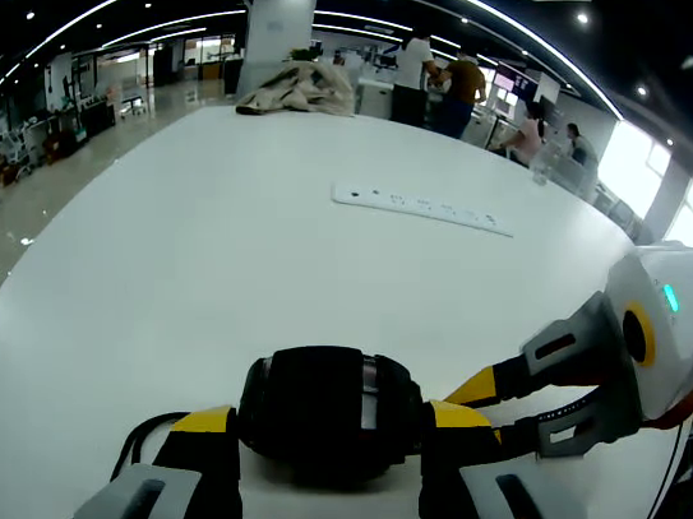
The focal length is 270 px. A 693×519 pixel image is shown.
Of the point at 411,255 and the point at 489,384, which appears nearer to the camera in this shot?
the point at 489,384

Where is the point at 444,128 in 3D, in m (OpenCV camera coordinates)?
(0.988, -1.338, 2.388)

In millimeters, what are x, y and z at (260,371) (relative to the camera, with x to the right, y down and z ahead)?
(-32, 42, 93)

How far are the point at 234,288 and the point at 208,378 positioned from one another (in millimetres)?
82

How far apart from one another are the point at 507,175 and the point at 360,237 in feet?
2.12

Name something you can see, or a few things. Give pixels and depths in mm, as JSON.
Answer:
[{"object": "black tape measure", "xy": [327, 411], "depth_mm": 78}]

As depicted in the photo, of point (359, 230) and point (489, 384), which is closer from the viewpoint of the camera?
point (489, 384)

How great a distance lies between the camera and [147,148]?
425 millimetres

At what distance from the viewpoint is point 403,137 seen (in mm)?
689

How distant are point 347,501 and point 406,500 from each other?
0.04 meters

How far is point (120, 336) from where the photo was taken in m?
0.16

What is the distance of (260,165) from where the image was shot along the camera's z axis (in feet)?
1.30

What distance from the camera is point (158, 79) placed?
3867 millimetres

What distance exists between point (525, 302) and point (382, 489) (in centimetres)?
25.9

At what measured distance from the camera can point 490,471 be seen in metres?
0.05

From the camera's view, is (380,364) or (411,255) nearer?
(380,364)

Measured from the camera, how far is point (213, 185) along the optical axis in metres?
0.33

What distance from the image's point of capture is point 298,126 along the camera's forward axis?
23.14 inches
